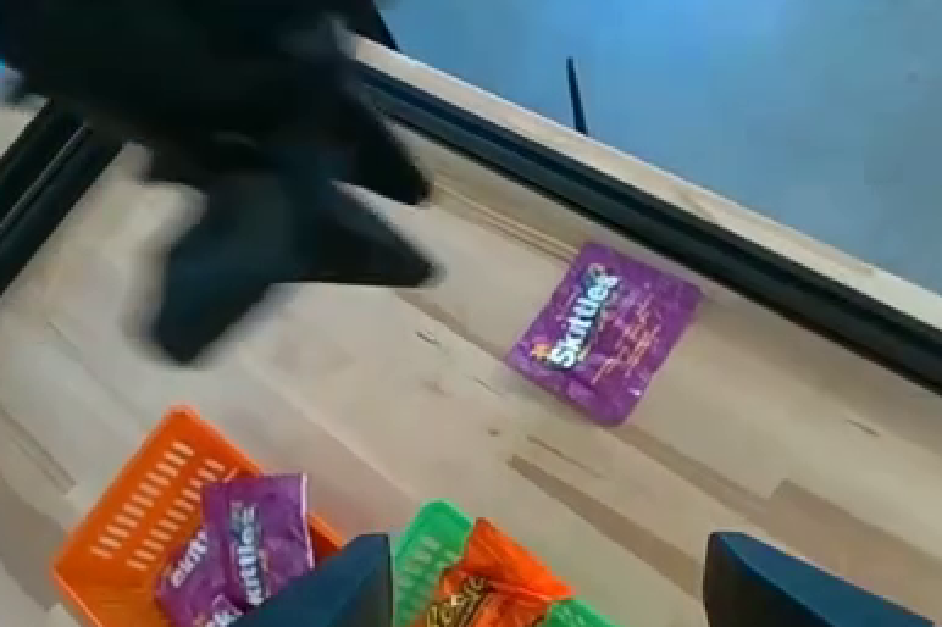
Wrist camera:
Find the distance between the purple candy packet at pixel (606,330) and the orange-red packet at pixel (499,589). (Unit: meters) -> Around 0.156 m.
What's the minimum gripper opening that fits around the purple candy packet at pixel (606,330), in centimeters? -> Around 7.0 cm.
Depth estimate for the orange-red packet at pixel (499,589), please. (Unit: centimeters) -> Around 33.2 cm.
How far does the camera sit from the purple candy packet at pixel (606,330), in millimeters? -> Around 416 mm.
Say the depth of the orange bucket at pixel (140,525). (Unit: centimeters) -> Around 43.6 cm.
